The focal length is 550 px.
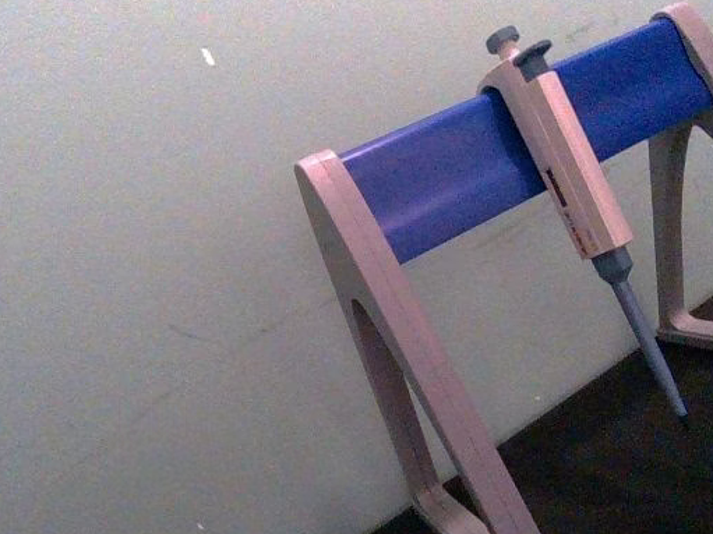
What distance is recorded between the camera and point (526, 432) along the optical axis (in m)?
0.42

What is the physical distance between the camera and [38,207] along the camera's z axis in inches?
14.30

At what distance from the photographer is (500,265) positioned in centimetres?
42.6

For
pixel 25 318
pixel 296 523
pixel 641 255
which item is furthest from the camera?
pixel 641 255

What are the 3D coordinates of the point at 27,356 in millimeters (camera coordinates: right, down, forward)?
(-213, 58, 360)

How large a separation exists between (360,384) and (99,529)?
20.5 centimetres

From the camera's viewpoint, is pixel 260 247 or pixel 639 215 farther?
pixel 639 215

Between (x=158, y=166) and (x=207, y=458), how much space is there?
8.09 inches

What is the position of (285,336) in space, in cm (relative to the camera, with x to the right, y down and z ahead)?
(-5.1, 5.0, 39.6)

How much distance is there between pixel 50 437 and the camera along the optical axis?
361mm

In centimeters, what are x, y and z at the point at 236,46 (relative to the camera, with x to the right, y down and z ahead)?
(-8.4, -15.4, 39.1)

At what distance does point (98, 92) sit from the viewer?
14.58 inches

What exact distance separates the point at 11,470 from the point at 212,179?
0.23 m

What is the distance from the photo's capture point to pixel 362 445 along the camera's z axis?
41.6cm

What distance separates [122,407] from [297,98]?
0.25 meters

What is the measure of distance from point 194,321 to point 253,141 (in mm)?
132

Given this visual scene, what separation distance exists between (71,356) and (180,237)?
0.343ft

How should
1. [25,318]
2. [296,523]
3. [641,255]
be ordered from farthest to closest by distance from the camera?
[641,255]
[296,523]
[25,318]

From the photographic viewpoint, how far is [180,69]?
1.256ft

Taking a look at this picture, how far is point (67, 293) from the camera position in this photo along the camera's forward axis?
0.37m

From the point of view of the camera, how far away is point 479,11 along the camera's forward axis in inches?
17.04

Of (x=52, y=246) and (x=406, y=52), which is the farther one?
(x=406, y=52)
